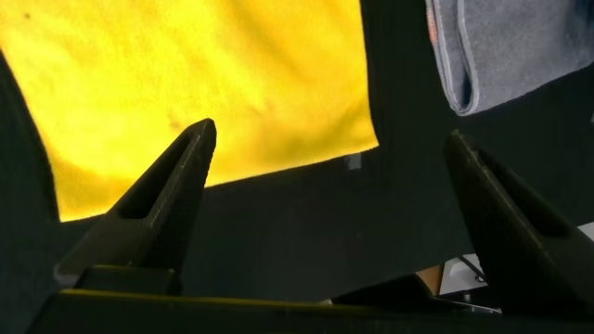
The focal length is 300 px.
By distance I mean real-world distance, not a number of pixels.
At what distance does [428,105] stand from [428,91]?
0.047 feet

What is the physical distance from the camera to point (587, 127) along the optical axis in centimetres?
37.2

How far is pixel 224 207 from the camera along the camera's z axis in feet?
0.969

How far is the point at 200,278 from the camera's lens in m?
0.313

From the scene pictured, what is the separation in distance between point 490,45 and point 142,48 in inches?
12.67

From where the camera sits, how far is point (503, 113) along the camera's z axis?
337mm

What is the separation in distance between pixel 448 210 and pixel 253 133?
0.258 metres

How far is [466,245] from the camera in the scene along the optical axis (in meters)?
0.390

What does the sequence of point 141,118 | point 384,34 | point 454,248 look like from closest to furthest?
1. point 141,118
2. point 384,34
3. point 454,248

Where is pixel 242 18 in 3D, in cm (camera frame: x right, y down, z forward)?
(-3.8, -11.6, 23.4)

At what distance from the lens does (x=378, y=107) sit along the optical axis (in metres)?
0.300

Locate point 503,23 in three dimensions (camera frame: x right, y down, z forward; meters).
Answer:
(0.209, -0.140, 0.292)

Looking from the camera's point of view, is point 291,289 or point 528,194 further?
point 291,289

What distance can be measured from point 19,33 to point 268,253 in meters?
0.275

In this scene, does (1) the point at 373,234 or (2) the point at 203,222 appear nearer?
(2) the point at 203,222

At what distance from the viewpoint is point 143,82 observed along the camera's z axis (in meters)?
0.234

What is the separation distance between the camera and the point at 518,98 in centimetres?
33.5

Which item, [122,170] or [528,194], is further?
[122,170]

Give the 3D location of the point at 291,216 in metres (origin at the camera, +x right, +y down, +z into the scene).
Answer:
(0.001, 0.054, 0.316)

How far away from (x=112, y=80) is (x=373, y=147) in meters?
0.233

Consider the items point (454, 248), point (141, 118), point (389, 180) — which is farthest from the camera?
point (454, 248)

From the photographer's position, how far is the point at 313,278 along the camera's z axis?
1.143 ft

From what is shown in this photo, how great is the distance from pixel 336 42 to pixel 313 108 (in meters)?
0.060
